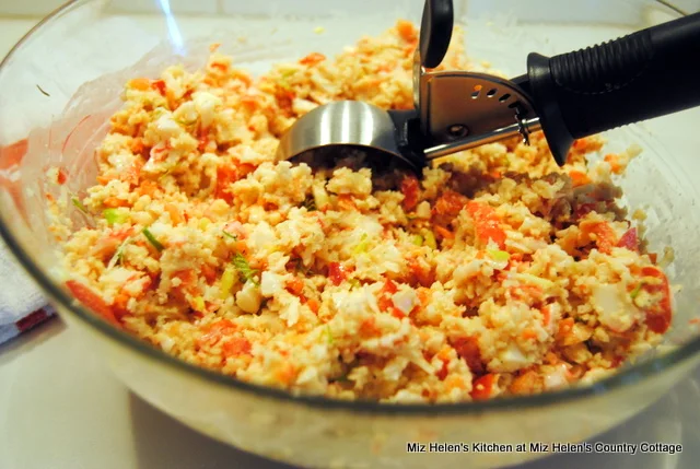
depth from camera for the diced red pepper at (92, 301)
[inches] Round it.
11 in
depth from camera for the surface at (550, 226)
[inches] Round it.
12 in
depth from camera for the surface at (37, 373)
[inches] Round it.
12 in
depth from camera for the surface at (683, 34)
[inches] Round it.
11 in
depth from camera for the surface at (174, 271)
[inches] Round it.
12 in
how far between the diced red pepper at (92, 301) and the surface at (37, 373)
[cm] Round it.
4 cm
